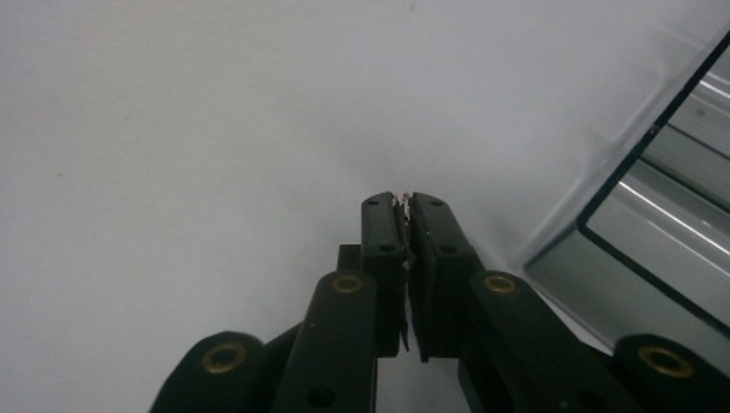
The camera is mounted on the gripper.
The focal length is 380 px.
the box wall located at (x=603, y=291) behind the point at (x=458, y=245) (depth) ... 4.0 centimetres
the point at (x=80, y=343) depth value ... 11.3 centimetres
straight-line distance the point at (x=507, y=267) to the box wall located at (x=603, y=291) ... 3.0 centimetres
